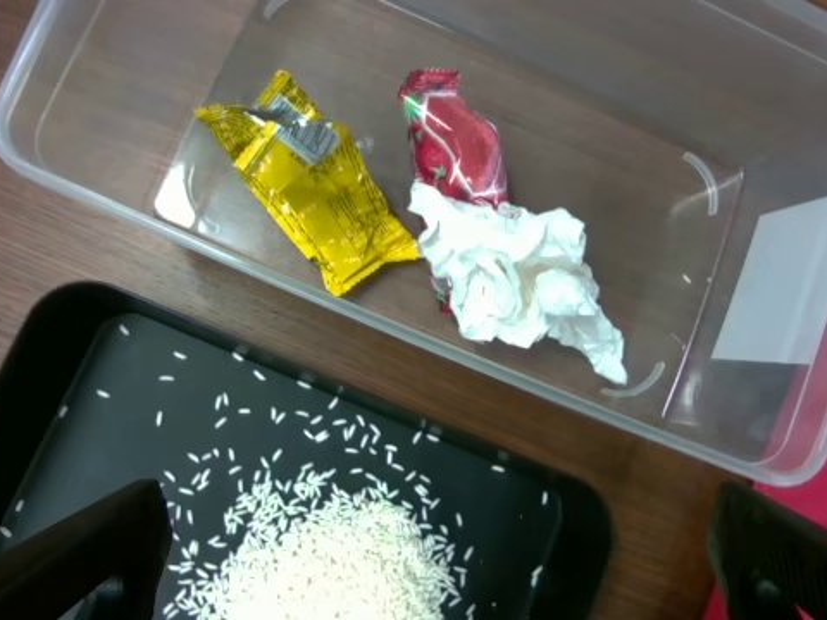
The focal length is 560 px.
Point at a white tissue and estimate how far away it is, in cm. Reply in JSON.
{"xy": [505, 252], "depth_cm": 24.3}
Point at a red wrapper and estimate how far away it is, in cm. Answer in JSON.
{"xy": [452, 136], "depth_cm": 26.0}
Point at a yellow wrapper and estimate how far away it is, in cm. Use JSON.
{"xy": [302, 171], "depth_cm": 23.6}
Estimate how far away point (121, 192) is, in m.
0.280
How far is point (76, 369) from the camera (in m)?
0.265
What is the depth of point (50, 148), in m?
0.194
